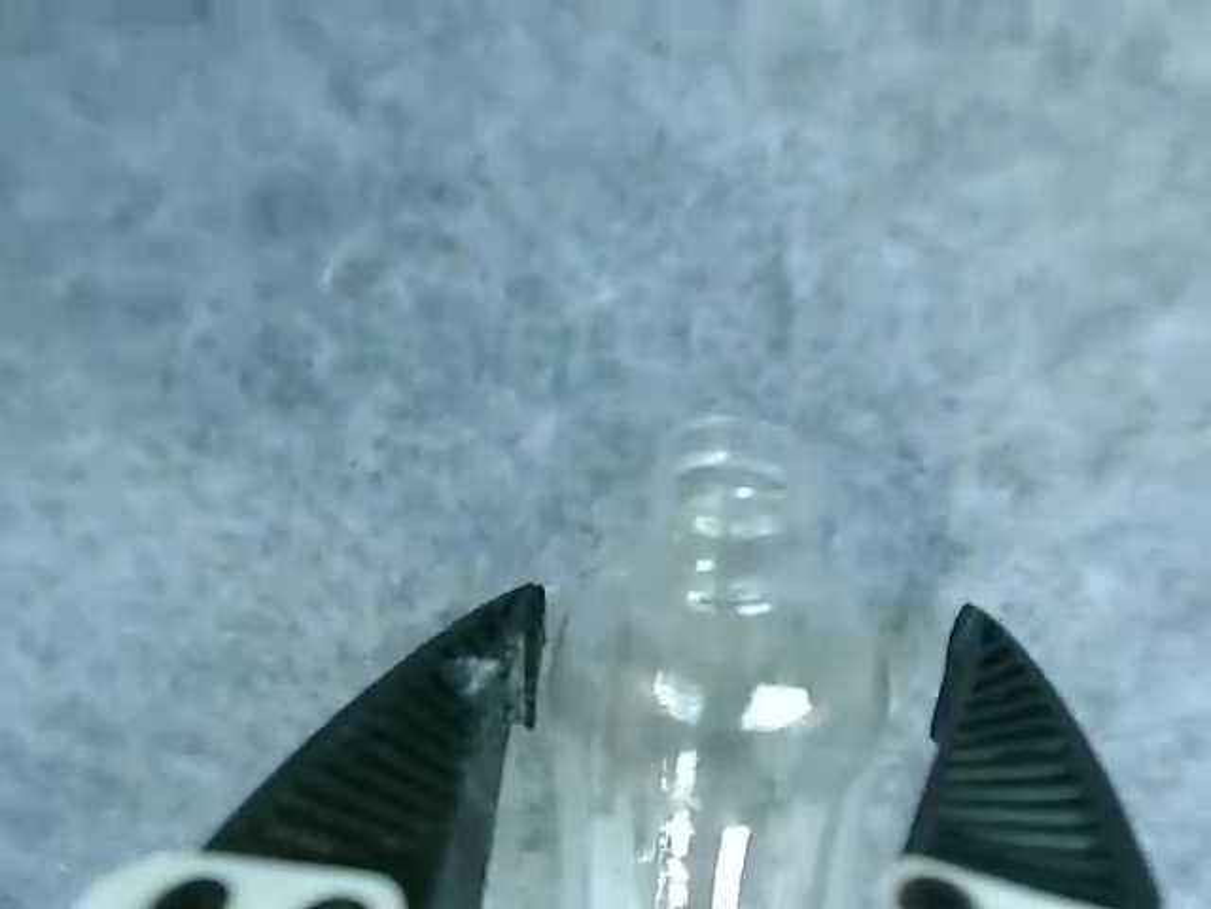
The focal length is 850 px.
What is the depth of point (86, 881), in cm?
17.3
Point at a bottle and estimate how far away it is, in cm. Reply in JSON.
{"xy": [716, 711], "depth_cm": 12.5}
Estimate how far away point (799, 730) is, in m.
0.127
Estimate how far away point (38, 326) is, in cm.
11.4
